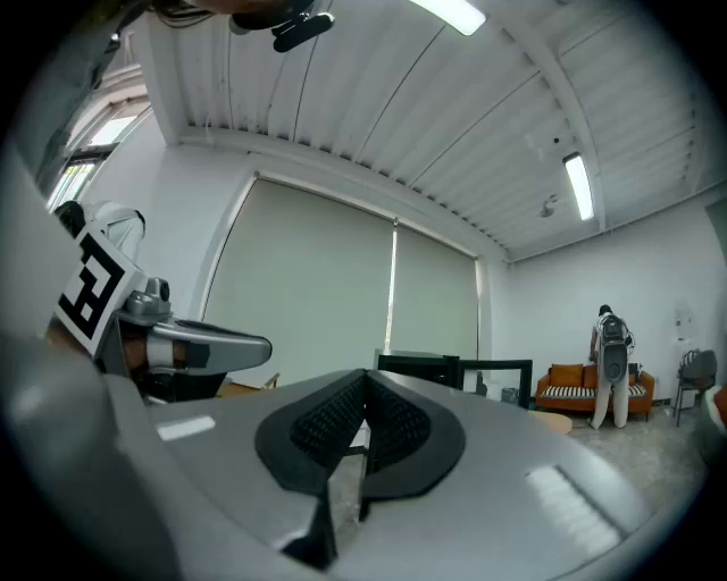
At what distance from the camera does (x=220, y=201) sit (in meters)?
1.23

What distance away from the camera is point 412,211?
83.15 inches

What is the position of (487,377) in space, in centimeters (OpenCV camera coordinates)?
(59.5, 43.5, 67.3)

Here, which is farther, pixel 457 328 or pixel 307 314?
pixel 457 328

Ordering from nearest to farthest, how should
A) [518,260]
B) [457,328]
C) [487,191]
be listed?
[487,191] < [457,328] < [518,260]

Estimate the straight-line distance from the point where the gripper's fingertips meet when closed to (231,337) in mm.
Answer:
124

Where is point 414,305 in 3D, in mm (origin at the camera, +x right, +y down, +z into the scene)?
(601, 223, 2055)

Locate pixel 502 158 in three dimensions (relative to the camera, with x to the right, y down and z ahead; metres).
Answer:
(1.463, -1.379, 1.268)

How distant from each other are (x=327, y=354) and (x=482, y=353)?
8.045 feet

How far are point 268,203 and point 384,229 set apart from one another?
1374 millimetres

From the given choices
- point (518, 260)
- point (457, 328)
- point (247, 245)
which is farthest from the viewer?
point (518, 260)

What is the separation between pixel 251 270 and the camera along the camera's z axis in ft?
4.66

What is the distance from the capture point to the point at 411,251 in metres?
2.20

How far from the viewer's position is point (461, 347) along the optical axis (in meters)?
2.29

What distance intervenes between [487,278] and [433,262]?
3.817ft

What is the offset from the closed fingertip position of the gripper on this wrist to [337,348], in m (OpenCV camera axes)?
(-0.257, 0.545, 1.501)

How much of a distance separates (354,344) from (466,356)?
6.028 ft

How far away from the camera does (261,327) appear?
4.510 feet

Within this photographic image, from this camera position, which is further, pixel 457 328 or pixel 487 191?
pixel 457 328

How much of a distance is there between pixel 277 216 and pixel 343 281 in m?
0.98

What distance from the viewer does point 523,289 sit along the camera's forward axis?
262.4cm

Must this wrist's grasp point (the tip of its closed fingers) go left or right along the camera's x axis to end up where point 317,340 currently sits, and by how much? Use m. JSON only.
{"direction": "left", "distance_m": 0.440}

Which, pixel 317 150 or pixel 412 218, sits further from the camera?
pixel 412 218

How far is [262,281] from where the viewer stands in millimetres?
1445

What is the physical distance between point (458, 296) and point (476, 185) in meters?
1.58

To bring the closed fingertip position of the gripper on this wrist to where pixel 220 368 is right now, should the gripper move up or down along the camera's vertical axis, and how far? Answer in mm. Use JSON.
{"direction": "down", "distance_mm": 24}

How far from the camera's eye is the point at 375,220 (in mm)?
2060
